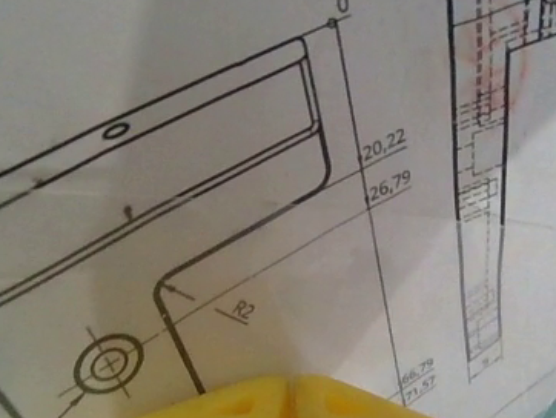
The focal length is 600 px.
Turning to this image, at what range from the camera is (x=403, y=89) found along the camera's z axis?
0.078 metres

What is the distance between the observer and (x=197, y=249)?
0.070 m

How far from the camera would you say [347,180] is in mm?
79

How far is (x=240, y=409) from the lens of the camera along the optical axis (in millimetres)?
78

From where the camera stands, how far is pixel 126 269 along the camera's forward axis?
0.066 metres

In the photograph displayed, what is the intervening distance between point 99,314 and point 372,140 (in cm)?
4.0

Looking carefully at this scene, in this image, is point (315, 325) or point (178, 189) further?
point (315, 325)

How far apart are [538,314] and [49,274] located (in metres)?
0.099

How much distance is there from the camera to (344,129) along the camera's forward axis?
0.075m

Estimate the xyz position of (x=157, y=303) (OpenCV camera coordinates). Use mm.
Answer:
(-14, 11, 70)

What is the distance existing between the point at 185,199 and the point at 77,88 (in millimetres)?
17

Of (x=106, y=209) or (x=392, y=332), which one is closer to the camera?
(x=106, y=209)

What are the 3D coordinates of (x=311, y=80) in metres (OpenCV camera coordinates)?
(0.004, -0.015, 0.070)

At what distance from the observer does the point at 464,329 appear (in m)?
0.109

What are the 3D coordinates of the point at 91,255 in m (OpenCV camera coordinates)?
(-0.020, 0.005, 0.063)

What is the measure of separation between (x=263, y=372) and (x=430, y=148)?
0.040 meters

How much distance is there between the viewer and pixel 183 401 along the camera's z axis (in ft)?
0.260

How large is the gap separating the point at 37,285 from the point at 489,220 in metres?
0.071

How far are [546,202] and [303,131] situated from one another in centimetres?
5.7

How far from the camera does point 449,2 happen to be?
7.6cm

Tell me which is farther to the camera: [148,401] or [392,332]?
[392,332]
